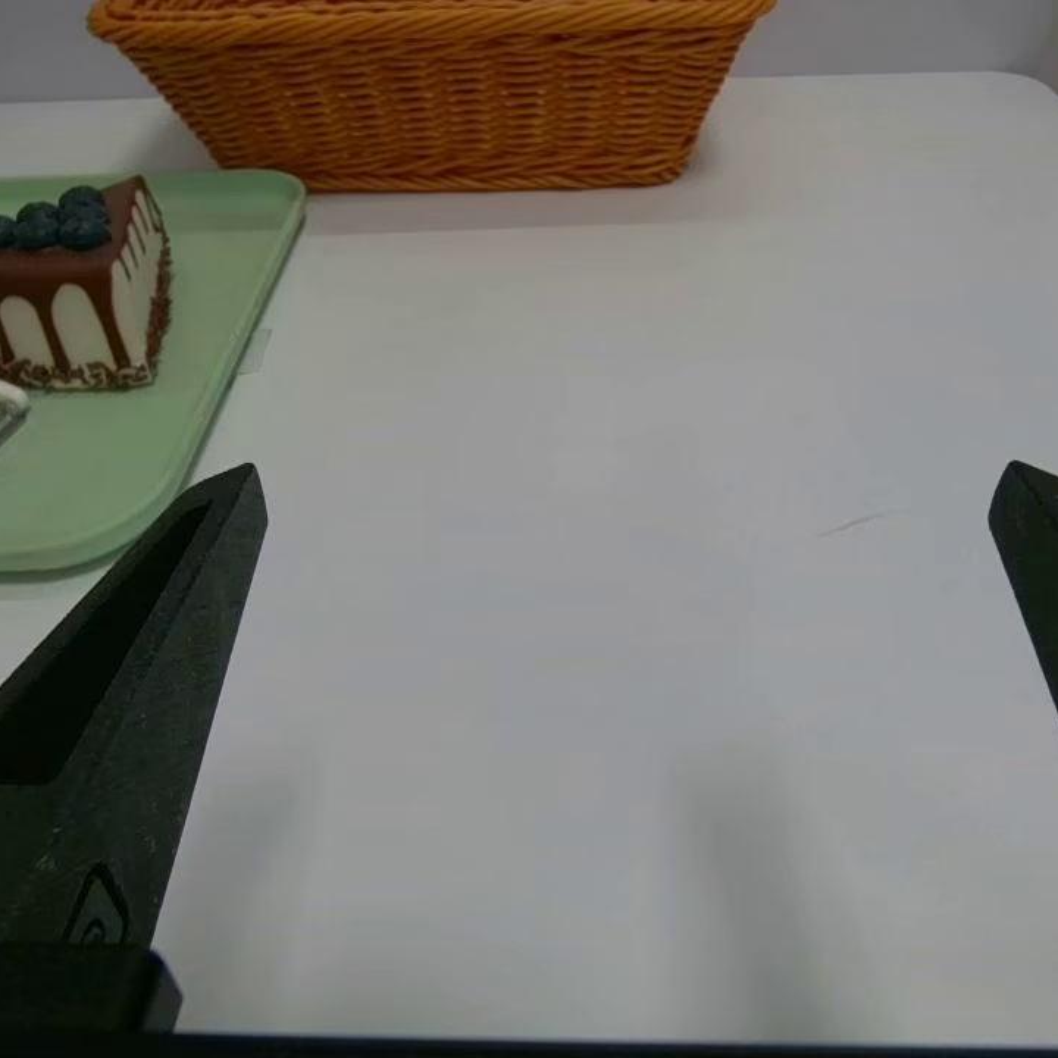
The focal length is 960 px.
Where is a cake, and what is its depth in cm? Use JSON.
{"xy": [55, 284], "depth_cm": 30.7}
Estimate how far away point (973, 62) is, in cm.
56.7
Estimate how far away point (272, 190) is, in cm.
44.4
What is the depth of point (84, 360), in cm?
32.2
